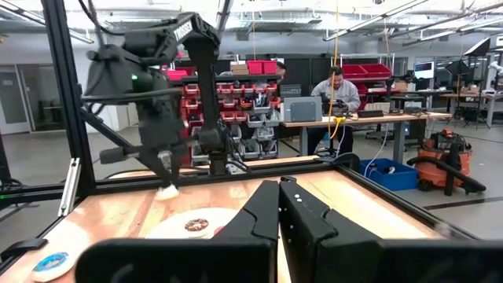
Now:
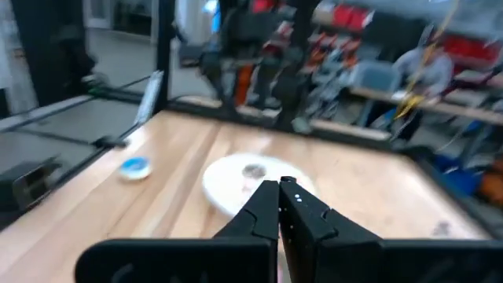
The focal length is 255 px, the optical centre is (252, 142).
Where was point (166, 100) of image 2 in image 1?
[90, 184]
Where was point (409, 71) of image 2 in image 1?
[327, 98]
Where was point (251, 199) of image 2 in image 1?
on the gripper
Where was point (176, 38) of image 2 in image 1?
[88, 121]
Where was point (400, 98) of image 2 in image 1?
[327, 121]
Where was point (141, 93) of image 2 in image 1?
[63, 185]
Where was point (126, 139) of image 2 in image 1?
[45, 237]
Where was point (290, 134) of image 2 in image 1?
[225, 182]
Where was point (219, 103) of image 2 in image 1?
[151, 173]
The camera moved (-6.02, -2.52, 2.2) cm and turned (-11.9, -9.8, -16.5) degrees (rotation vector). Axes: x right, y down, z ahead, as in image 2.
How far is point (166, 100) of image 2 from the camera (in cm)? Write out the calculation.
Match in image 1: (90, 184)
Lens distortion: small
Without the rotation = (90, 184) rotated by (11.9, 9.8, 16.5) degrees = (147, 92)
Parallax in x = 147 - 166 = -19 px
Pixels from centre = 147 - 252 = -105 px
Depth = (focal length · move right - pixels from centre · move ahead) / parallax = (255 · (-6.02) - (-105) · 2.2) / (-19) = (-1535.1 - (-231)) / (-19) = -1304.1 / (-19) = 68.6 cm
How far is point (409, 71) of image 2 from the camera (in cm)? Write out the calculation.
Match in image 1: (327, 98)
Lens distortion: small
Without the rotation = (327, 98) rotated by (11.9, 9.8, 16.5) degrees = (402, 69)
Parallax in x = 402 - 409 = -7 px, too small to triangulate
Depth by eye ≈ 227.4 cm
